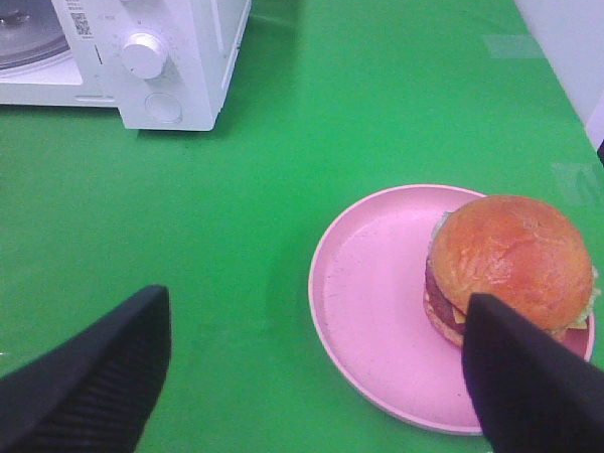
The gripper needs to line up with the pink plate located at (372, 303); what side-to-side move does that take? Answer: right: 1.7 inches
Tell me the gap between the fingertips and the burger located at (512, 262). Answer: ~9.0 inches
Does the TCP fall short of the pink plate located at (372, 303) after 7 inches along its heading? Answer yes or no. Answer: yes
